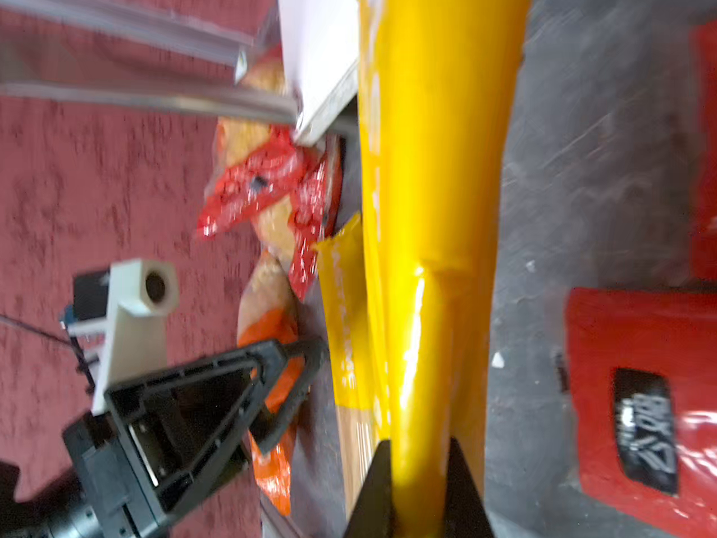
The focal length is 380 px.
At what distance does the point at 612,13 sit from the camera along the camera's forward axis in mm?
150

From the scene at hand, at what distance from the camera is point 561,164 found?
17.7cm

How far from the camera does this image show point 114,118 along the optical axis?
0.65 m

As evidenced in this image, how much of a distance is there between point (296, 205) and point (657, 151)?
33.5cm

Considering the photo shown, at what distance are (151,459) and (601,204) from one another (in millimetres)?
233

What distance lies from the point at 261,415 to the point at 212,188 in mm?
216

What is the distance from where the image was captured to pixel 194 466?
0.19 m

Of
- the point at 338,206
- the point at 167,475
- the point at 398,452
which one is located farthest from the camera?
the point at 338,206

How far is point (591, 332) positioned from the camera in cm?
14.3

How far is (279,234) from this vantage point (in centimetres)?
45.1

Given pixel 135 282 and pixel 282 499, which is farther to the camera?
pixel 282 499

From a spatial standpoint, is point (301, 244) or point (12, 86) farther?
point (301, 244)

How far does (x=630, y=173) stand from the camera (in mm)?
148

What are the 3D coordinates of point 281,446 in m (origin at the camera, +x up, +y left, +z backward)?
(-0.179, 0.080, -0.442)

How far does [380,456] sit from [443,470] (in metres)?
0.03

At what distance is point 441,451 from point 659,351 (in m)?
0.11

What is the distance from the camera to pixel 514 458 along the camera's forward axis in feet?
0.70

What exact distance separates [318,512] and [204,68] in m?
0.70

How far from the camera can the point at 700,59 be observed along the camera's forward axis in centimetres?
10.9

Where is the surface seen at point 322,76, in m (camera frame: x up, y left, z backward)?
(0.129, 0.025, -0.270)

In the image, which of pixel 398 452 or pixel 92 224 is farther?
pixel 92 224

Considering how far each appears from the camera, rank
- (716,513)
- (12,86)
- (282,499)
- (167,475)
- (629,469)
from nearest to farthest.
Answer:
(716,513), (629,469), (167,475), (12,86), (282,499)

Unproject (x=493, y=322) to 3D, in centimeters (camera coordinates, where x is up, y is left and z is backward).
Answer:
(-3.0, -8.3, -22.2)
